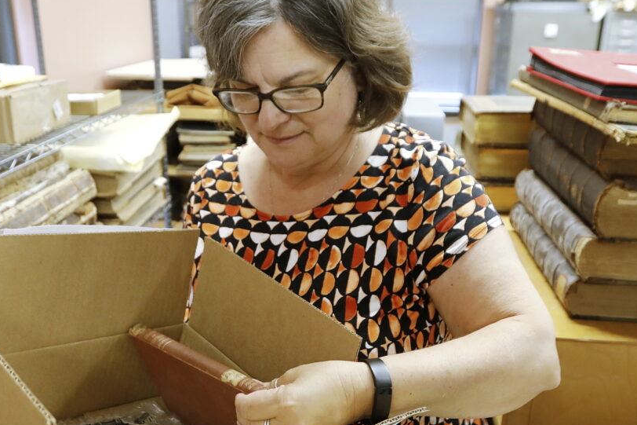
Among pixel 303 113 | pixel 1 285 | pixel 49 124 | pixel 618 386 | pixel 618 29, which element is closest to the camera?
pixel 1 285

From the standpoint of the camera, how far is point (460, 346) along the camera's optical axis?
29.3 inches

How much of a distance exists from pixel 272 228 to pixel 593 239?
58 cm

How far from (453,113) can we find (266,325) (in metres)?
2.67

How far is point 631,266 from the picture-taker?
1.16 meters

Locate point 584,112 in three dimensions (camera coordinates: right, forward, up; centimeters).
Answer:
(47, 117, 17)

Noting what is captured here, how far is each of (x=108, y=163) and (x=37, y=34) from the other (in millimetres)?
625

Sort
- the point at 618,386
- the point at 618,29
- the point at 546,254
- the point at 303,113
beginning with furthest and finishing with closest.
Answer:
the point at 618,29 → the point at 546,254 → the point at 618,386 → the point at 303,113

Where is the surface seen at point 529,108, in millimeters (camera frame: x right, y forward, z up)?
(611, 1900, 297)

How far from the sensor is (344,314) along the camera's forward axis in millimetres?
902

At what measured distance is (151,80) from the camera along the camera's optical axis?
311 centimetres

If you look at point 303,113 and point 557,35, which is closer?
point 303,113

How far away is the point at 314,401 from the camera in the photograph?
0.61 m

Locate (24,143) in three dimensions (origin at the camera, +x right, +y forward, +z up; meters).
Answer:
(-0.72, 1.65, 0.17)

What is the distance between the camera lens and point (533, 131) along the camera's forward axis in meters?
1.73

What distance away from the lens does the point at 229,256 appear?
0.79m

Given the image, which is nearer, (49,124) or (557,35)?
(49,124)

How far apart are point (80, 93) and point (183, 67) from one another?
995 mm

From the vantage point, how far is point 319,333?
2.28 feet

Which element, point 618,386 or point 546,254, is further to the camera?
point 546,254

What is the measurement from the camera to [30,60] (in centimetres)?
239

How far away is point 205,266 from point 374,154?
0.31 m

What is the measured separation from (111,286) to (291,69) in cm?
35
